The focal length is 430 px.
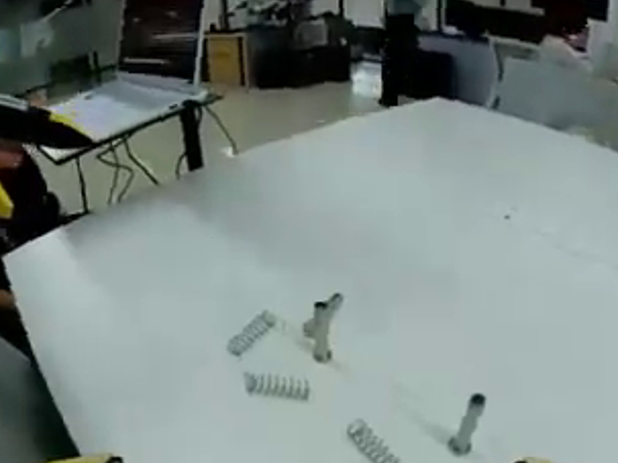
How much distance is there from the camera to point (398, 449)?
27.2 cm

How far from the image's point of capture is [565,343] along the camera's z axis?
34.2 cm

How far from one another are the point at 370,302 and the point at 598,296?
0.850ft

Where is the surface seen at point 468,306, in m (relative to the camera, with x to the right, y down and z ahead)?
(0.157, 0.072, 0.400)

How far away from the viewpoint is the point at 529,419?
279mm

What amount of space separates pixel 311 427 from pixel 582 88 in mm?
1324

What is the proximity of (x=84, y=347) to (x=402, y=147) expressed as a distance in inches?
25.39

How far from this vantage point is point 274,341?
379 millimetres

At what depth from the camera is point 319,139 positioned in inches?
34.25

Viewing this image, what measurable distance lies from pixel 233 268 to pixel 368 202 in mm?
222

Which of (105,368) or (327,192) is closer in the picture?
(105,368)

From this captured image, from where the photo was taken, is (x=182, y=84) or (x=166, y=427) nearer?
(x=166, y=427)

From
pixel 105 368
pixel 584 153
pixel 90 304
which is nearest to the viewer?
pixel 105 368

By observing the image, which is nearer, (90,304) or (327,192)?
(90,304)

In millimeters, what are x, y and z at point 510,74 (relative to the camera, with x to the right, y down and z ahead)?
(629, -509, 1195)

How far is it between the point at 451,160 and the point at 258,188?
34.6 centimetres

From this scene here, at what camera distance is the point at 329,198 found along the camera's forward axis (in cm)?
62.2

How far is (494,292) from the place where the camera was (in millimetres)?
416

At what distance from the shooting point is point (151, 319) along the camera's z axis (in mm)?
415

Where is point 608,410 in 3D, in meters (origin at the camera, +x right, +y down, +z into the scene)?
(0.249, 0.140, 0.271)

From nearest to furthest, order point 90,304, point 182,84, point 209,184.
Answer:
point 90,304 < point 182,84 < point 209,184

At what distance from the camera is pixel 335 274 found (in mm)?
463

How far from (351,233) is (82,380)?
35.1cm
